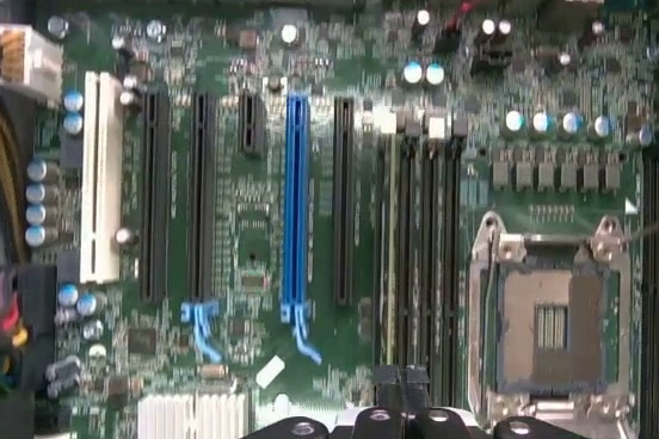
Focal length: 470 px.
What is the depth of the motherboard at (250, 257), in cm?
21.0
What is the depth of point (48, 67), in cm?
18.9
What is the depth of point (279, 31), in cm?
21.0
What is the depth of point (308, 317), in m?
0.206
